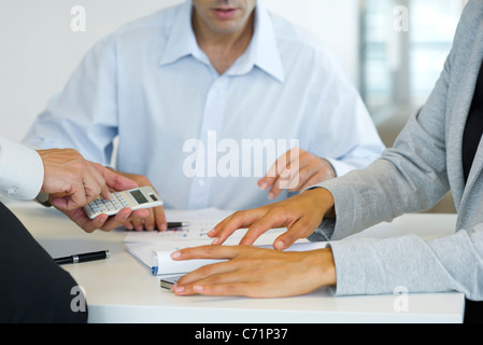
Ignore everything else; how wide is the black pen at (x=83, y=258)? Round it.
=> 1 cm
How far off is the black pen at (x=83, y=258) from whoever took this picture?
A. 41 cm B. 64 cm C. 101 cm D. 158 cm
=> D
